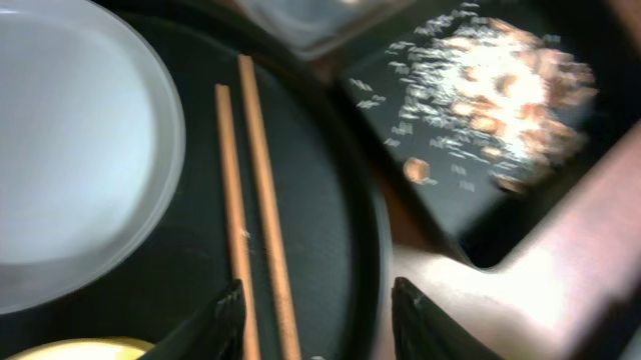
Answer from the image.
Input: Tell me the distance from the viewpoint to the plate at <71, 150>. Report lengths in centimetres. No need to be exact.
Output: 20 cm
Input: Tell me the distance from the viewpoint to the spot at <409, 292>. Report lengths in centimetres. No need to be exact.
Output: 8 cm
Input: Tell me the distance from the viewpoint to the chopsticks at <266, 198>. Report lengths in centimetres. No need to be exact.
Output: 22 cm
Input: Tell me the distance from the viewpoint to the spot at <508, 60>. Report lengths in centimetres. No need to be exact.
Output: 29 cm
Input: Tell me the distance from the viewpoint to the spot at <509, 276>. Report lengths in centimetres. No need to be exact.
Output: 27 cm
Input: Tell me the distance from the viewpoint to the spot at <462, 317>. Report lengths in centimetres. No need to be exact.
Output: 25 cm
